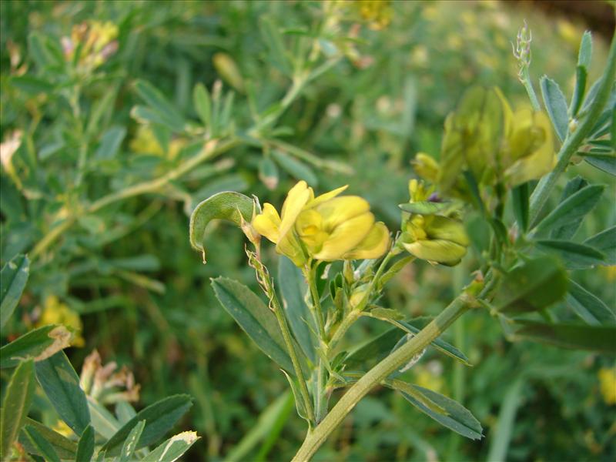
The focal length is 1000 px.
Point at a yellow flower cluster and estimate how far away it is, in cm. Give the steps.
Location: (323, 227)
Edge pixels: (253, 219), (389, 235)
Span in pixels = √((389 − 253)² + (235 − 219)²) = 137 px
Actual span ≈ 1.7 cm
Depth = focal length × actual span ÷ span in pixels = 1000 × 1.7 ÷ 137 = 12.4 cm
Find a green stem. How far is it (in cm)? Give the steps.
Location: (292, 355)
Edge pixels: (271, 287), (313, 421)
Span in pixels = √((313 − 271)² + (421 − 287)²) = 140 px
Actual span ≈ 1.8 cm
Depth = focal length × actual span ÷ span in pixels = 1000 × 1.8 ÷ 140 = 12.9 cm
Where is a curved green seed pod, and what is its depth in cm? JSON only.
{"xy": [220, 211], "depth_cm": 13.1}
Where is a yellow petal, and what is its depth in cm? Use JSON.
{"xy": [436, 251], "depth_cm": 12.2}
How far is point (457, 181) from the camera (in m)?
0.116
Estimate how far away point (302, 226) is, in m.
0.124
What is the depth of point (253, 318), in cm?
14.7
